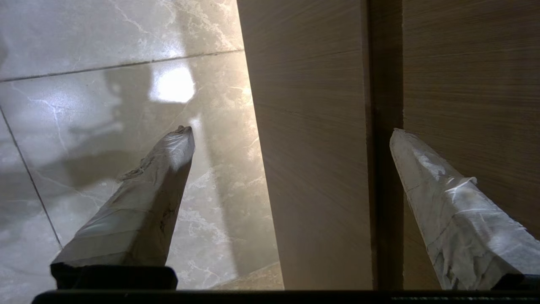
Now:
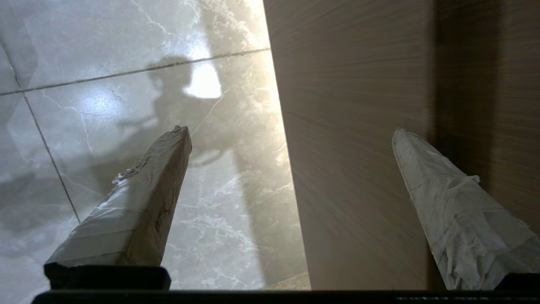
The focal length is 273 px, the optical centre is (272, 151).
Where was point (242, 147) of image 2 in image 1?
[215, 142]
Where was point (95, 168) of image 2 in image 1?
[67, 163]
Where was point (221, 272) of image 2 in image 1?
[195, 265]
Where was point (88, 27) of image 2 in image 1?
[62, 22]
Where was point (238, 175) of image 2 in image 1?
[211, 169]
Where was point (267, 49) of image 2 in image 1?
[239, 50]
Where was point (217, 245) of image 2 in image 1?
[191, 238]
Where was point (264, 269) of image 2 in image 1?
[236, 260]
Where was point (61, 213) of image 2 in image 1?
[29, 209]
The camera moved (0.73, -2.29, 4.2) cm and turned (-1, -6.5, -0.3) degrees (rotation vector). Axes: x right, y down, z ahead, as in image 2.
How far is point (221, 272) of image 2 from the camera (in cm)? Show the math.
Match in image 1: (195, 265)
Lens distortion: small
Corrected for the turn = (195, 265) rotated by (1, 6.5, 0.3) degrees = (227, 256)
Disparity in y = 256 - 272 = -16 px
Pixels from centre = 256 - 151 = 105 px
Depth = (focal length × move down - pixels from centre × move ahead) / disparity = (273 × (-2.29) - 105 × 4.2) / (-16) = (-625.17 - 441) / (-16) = -1066.17 / (-16) = 66.6 cm
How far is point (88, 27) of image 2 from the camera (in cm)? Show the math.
Match in image 1: (62, 22)
Lens distortion: small
Corrected for the turn = (62, 22) rotated by (1, 6.5, 0.3) degrees = (107, 25)
Disparity in x = 107 - 88 = 19 px
Pixels from centre = 107 - 272 = -165 px
Depth = (focal length × move right - pixels from centre × move ahead) / disparity = (273 × 0.73 - (-165) × 4.2) / 19 = (199.29 - (-693)) / 19 = 892.29 / 19 = 47.0 cm
